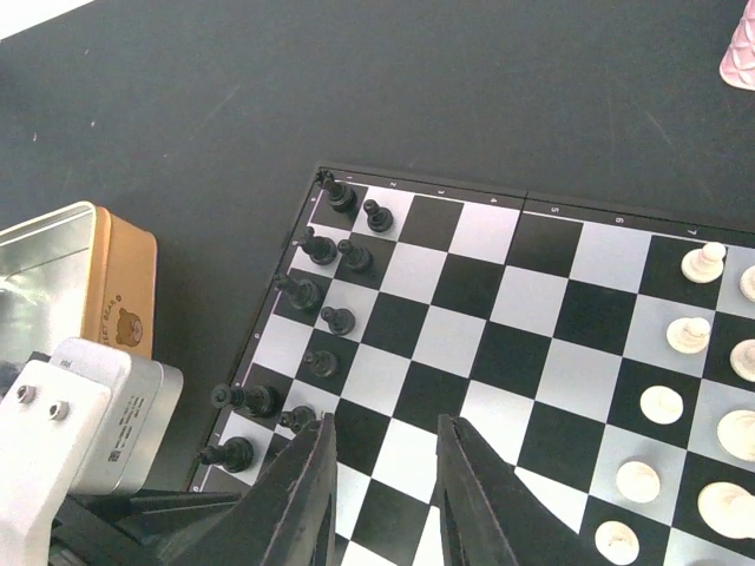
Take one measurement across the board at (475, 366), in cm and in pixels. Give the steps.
True size ≈ 25.0 cm
Endpoints: (238, 366), (729, 366)
Size in the image = 729 - 238 = 491 px
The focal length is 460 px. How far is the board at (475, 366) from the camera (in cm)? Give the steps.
Depth = focal length * true size / size in the image = 460 * 25.0 / 491 = 23.4 cm
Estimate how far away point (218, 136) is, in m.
0.380
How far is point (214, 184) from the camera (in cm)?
36.3
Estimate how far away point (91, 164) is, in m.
0.431
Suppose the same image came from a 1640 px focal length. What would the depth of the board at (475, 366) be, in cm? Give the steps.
Depth = focal length * true size / size in the image = 1640 * 25.0 / 491 = 83.5 cm
